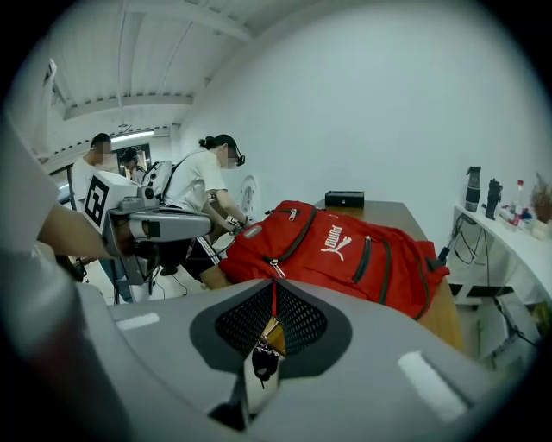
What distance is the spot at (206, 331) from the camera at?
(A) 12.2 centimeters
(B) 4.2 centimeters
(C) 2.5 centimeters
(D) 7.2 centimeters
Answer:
(B)
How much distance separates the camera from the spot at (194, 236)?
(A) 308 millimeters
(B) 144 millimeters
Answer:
(B)
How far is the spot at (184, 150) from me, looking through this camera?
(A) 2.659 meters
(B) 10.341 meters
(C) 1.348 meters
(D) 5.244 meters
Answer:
(A)
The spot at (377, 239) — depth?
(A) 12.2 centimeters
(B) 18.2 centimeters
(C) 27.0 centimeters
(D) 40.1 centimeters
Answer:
(C)
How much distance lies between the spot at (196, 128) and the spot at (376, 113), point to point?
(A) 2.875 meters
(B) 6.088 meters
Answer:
(A)
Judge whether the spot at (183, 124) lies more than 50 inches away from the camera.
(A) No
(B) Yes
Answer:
(B)
